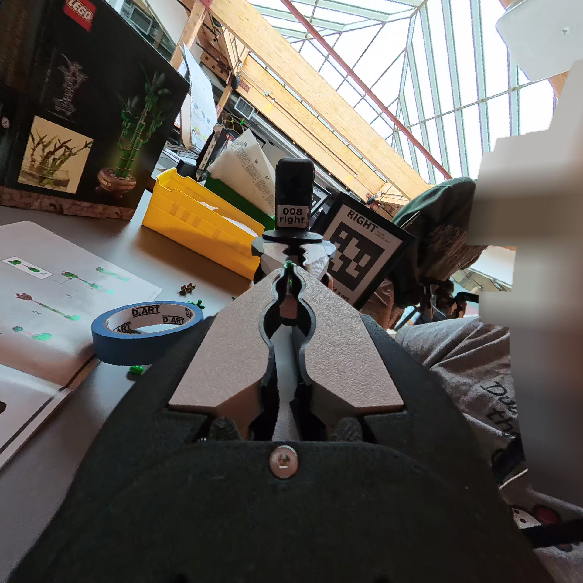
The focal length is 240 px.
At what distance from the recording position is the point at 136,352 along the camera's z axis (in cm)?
20.2

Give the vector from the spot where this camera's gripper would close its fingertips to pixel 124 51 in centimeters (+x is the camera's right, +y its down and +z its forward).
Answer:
(-20.8, -28.5, 15.2)

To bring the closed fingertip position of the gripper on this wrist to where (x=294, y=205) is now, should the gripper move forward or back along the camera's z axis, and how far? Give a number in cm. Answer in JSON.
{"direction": "forward", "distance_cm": 14.7}

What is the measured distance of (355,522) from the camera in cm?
4.2

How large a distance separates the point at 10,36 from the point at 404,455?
0.47 meters

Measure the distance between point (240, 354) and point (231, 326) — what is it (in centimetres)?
1.5

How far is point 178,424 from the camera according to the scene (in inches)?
2.39

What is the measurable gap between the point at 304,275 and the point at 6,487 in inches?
8.04

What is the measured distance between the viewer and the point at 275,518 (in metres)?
0.04

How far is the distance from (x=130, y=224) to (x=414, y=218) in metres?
0.76

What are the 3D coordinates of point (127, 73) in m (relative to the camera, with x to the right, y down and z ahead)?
(-0.217, -0.288, 0.323)

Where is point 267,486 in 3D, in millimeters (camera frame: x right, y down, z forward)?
(-5, 37, 47)

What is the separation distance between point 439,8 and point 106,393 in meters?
7.39

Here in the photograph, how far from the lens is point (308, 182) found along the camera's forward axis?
0.926ft

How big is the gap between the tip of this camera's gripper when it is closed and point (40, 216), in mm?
391

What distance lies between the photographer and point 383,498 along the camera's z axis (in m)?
0.04

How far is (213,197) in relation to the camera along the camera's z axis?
66.6 cm

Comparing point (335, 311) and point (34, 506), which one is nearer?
point (335, 311)

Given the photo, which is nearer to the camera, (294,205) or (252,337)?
(252,337)

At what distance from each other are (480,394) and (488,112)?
682.2 cm

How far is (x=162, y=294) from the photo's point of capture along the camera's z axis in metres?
0.36

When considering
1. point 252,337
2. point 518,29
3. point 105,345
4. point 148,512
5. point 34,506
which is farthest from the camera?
point 518,29

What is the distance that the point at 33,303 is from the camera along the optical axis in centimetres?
22.8

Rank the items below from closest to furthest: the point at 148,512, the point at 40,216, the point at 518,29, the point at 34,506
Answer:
the point at 148,512
the point at 34,506
the point at 40,216
the point at 518,29

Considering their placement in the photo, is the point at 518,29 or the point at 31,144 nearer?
the point at 31,144

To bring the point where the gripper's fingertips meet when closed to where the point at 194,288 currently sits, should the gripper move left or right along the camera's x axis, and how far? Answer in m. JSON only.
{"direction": "left", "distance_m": 0.163}

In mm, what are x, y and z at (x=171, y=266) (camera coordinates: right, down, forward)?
(-213, -44, 435)
